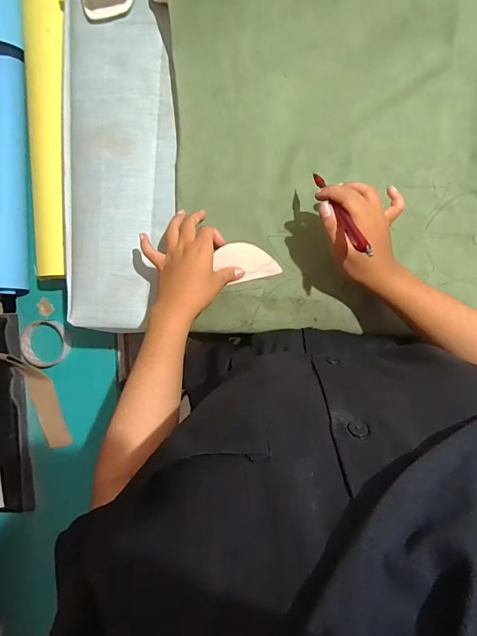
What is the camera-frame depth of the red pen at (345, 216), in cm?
41.9
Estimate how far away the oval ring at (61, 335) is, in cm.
69.2
